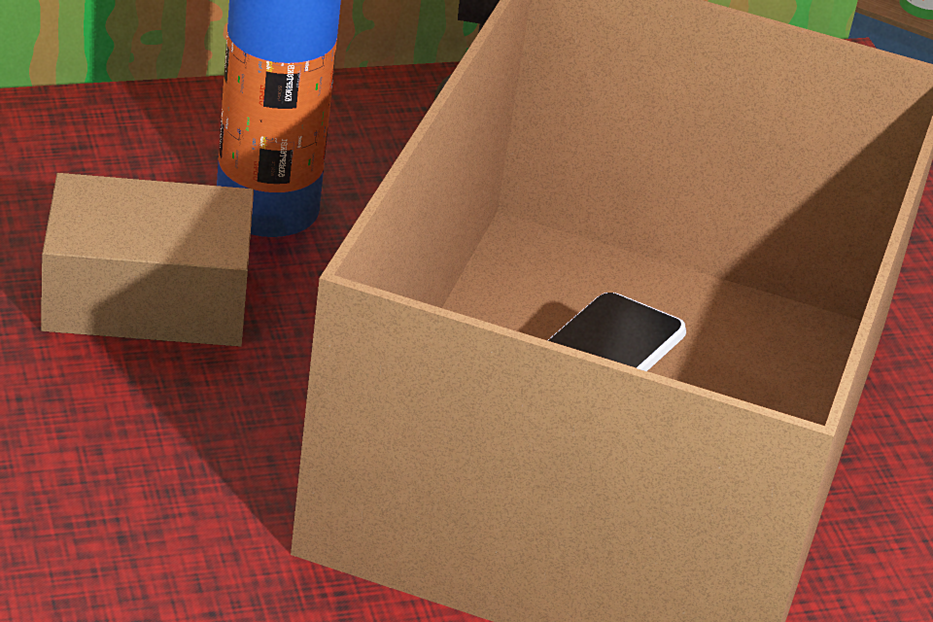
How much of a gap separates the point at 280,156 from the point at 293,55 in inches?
3.33

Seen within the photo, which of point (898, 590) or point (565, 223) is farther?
point (565, 223)

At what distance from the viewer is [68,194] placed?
1.69 metres

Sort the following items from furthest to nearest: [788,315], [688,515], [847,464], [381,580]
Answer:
[788,315] → [847,464] → [381,580] → [688,515]

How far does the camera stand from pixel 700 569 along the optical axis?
4.723 feet

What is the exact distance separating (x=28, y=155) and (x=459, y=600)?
1.742 feet

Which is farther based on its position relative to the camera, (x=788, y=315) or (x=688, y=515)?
(x=788, y=315)

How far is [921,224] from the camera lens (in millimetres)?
1895

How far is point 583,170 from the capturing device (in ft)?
5.88

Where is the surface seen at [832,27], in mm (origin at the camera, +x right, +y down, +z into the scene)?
(315, -244, 2148)

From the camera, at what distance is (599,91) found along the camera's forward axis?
5.739 feet

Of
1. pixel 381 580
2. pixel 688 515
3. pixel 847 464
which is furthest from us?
pixel 847 464

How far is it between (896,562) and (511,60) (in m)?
0.43

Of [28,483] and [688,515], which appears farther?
[28,483]

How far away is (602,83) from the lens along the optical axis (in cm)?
174.4

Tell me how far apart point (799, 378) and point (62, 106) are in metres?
0.59

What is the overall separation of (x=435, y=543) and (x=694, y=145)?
15.80 inches

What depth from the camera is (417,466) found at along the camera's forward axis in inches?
57.69

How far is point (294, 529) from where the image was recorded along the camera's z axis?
1529 mm

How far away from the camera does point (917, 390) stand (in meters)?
1.74

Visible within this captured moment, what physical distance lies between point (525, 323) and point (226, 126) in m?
0.25

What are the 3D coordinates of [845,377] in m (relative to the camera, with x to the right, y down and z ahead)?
(0.211, 0.037, 1.392)

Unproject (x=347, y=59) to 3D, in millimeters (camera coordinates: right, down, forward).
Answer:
(-97, -205, 2029)
